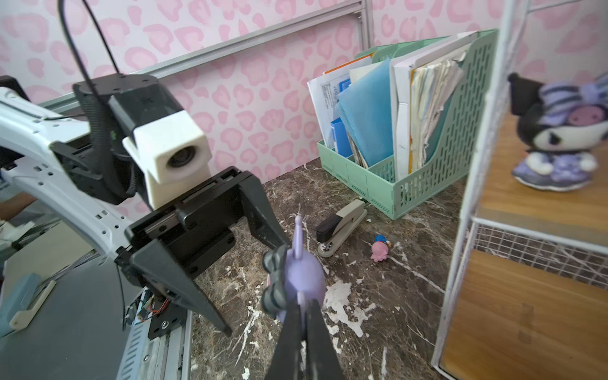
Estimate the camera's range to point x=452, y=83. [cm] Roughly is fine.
About 37 cm
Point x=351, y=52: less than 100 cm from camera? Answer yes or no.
Yes
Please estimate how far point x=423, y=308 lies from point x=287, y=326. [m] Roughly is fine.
About 0.33 m
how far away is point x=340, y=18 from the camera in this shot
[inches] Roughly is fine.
About 26 in
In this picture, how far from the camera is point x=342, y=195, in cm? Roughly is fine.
About 58 cm
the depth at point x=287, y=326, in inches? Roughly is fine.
About 3 in
